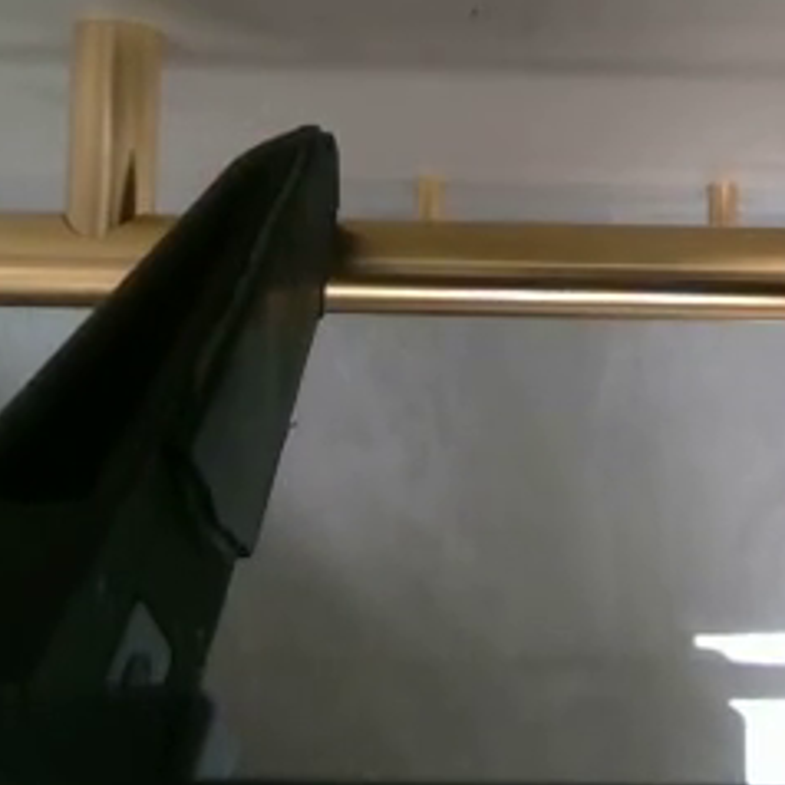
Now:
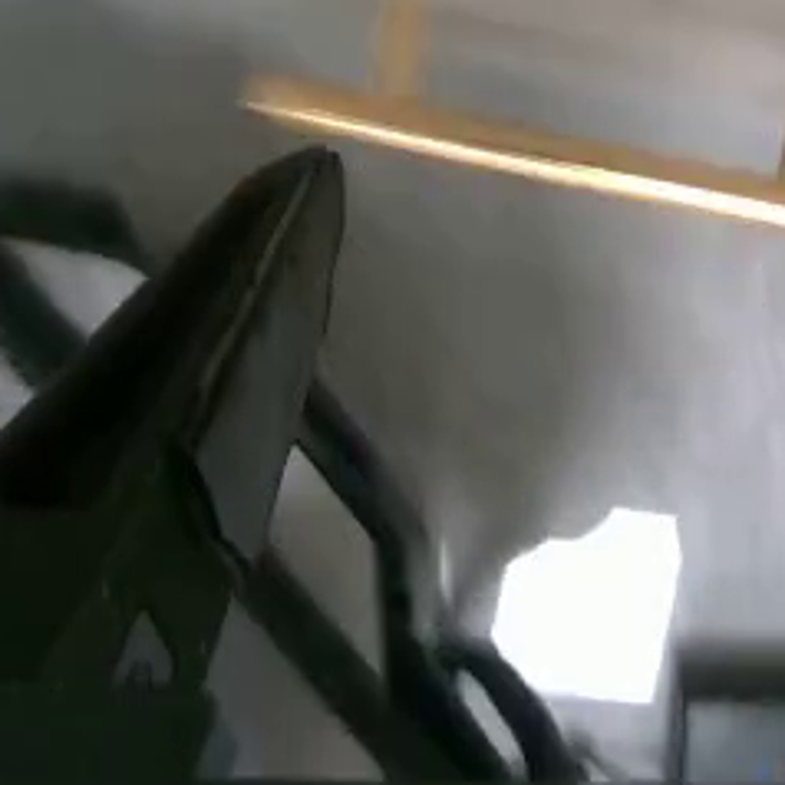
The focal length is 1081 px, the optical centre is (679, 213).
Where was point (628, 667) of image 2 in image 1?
out of view
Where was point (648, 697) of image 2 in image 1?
out of view
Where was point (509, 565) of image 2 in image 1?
out of view
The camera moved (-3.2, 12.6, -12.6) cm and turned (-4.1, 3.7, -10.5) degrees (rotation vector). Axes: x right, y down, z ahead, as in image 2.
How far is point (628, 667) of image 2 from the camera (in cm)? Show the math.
Same point in image 1: out of view, so can't triangulate
Depth by eye ≈ 68.7 cm
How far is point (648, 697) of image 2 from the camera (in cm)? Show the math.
Same point in image 1: out of view, so can't triangulate
Depth by eye ≈ 68.9 cm
